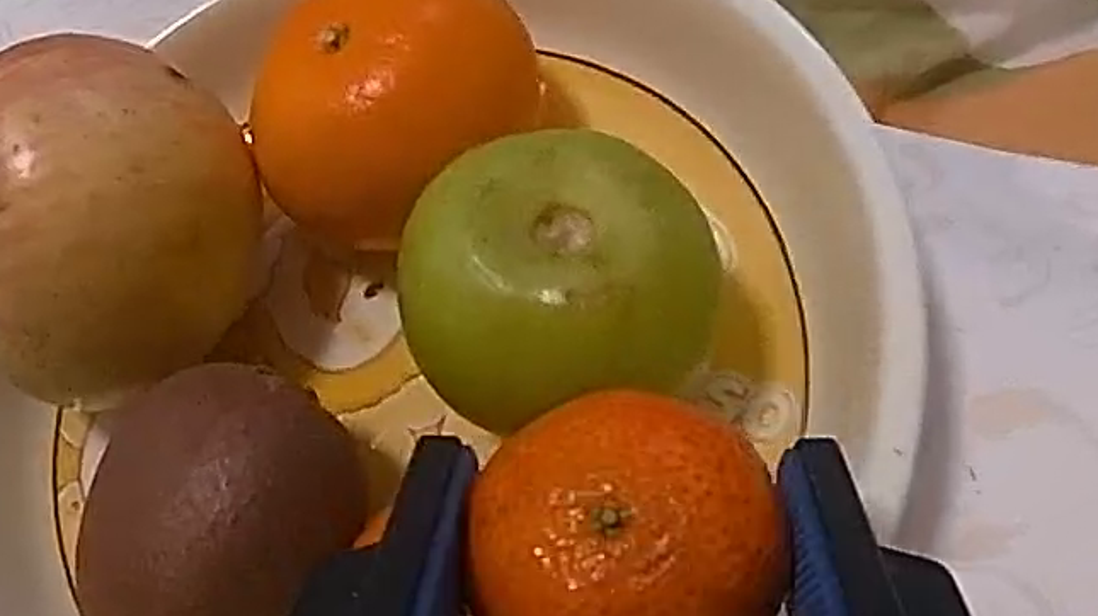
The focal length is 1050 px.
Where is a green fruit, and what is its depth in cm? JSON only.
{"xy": [557, 274], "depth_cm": 14.8}
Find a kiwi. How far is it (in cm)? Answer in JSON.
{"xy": [211, 528], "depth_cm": 14.4}
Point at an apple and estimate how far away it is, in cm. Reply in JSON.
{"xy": [101, 215], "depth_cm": 15.8}
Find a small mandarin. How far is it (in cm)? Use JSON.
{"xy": [622, 547], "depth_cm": 9.6}
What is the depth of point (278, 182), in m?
0.190
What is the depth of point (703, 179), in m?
0.203
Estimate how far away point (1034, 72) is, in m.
0.399
